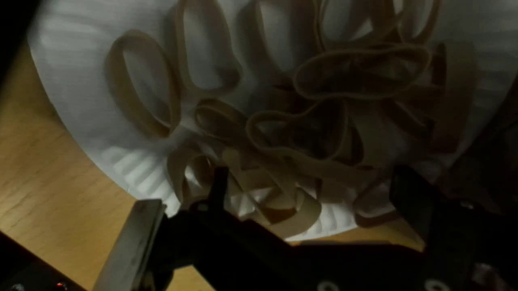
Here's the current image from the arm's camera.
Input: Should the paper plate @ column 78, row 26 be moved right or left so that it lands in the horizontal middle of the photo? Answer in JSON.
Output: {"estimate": "right"}
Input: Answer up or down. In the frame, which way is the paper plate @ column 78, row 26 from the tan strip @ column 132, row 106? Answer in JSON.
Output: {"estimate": "up"}
